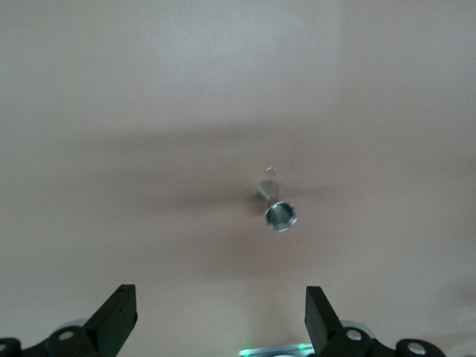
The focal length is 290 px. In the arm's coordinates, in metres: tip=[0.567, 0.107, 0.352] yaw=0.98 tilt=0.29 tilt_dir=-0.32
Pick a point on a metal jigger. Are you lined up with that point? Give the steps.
Metal jigger: pixel (280, 215)
Spot straight below the gripper: (217, 143)
Error right in the picture: about 0.091 m
Error up in the picture: about -0.091 m
Picture right, in the arm's axes = (cos(yaw), sin(yaw)) = (cos(0.98), sin(0.98)) = (0.557, 0.830)
Picture up, in the arm's axes = (-sin(yaw), cos(yaw)) = (-0.830, 0.557)
Move = error right * picture right + error up * picture up = 0.091 * (0.557, 0.830) + (-0.091) * (-0.830, 0.557) = (0.126, 0.025) m
Target = tip + move = (0.567, 0.107) + (0.126, 0.025) = (0.693, 0.132) m
Length of the move = sqrt(0.126^2 + 0.025^2) = 0.128 m
Lined up (within 0.02 m)? 0.128 >= 0.02, so no
